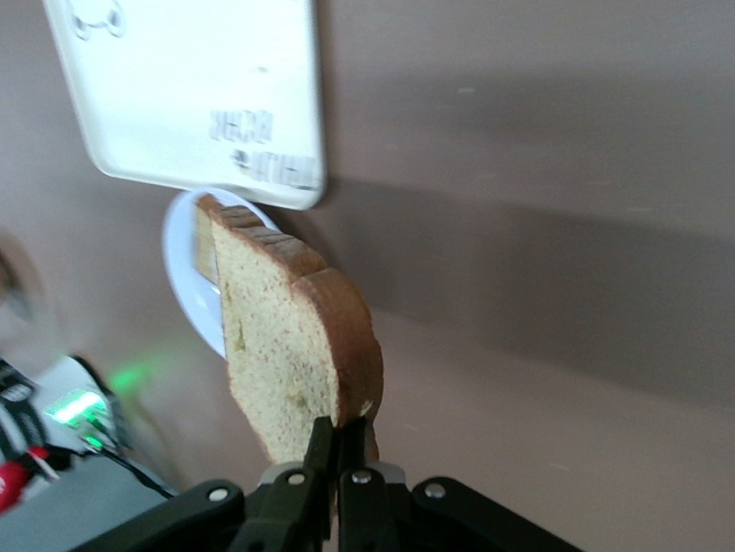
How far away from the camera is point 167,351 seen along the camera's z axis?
701mm

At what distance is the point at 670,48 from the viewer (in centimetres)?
23.7

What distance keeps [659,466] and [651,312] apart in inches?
5.01

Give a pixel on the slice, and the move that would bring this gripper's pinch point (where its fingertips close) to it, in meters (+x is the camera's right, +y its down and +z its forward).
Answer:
(296, 345), offset (-0.015, -0.036, -0.007)

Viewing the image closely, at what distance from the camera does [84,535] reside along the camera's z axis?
835 millimetres

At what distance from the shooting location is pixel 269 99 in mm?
394

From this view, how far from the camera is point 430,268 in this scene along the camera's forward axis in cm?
37.4

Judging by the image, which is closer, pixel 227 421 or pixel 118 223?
pixel 118 223

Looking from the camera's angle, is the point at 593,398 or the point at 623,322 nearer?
the point at 623,322

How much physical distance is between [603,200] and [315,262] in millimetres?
214

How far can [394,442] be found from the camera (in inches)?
19.01

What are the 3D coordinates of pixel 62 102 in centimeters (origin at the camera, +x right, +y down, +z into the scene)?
(-41.2, -23.4, 59.0)

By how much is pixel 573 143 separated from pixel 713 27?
0.083 m

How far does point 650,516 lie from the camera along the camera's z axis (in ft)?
1.144

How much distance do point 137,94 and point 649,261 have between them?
0.526 meters

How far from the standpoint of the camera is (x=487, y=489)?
1.425ft

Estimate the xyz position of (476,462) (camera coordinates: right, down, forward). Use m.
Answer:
(0.103, 0.180, 0.430)

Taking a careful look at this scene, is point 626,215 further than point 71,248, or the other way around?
point 71,248
